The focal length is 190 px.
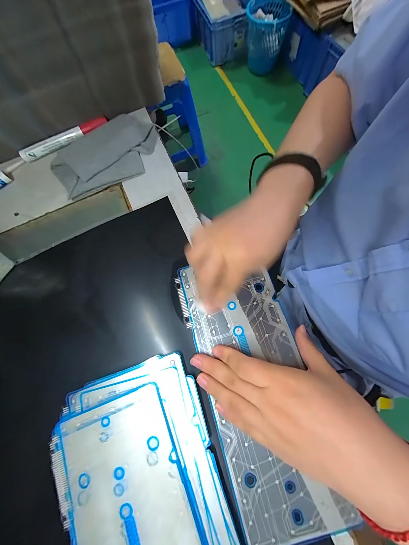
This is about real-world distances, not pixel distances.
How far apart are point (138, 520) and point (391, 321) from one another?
31.4 cm

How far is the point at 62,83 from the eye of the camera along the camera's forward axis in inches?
9.91

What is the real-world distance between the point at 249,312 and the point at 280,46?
2.339m

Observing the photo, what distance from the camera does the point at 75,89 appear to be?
0.262 metres

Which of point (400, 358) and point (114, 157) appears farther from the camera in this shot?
point (114, 157)

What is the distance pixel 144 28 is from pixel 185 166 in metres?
1.209

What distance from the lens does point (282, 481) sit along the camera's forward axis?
0.618ft

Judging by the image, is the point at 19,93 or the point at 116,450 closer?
the point at 116,450

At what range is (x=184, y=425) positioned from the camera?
19.7 cm

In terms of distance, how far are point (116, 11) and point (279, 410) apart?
436 millimetres

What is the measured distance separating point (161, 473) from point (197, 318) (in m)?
0.146

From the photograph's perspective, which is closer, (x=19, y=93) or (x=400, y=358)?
(x=400, y=358)

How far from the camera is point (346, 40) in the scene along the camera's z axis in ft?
4.107

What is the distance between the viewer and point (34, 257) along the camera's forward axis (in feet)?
0.888

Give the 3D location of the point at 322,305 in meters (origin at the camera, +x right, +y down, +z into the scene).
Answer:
(0.178, 0.050, 0.291)

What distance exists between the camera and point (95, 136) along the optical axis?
0.983 feet

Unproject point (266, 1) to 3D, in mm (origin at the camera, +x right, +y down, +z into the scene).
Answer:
(475, -2068, 1475)

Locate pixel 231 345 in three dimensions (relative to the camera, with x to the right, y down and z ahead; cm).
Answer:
(3.1, 8.3, 22.0)

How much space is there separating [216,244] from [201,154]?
56.09 inches

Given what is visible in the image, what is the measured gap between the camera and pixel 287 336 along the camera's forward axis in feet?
0.723

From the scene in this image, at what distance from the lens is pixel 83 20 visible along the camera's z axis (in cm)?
21.1
